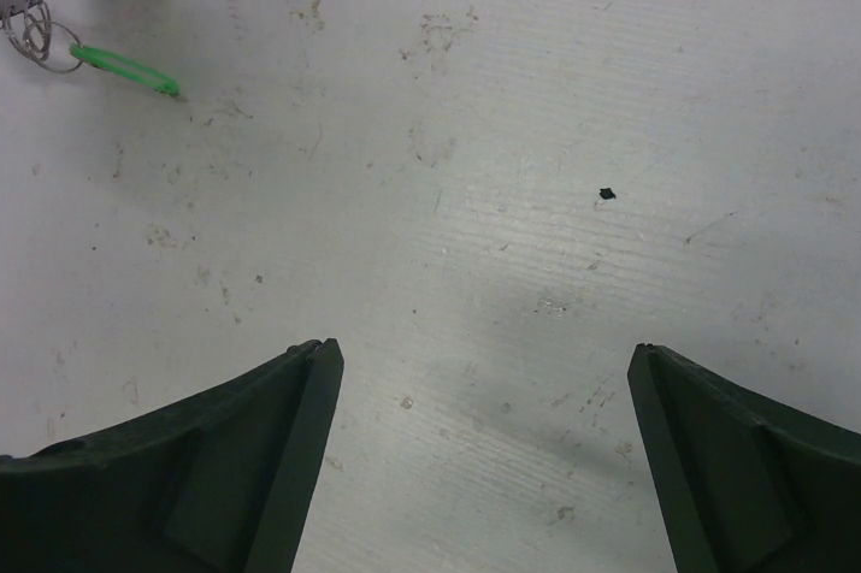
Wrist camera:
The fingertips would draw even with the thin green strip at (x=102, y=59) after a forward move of 0.191 metres.
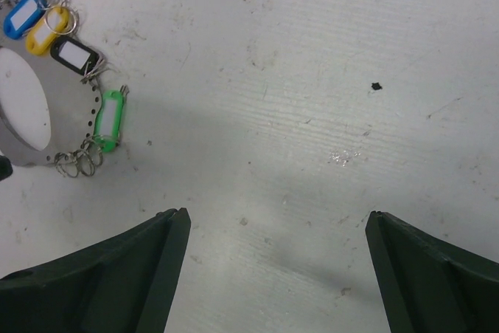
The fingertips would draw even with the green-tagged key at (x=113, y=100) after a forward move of 0.121 metres.
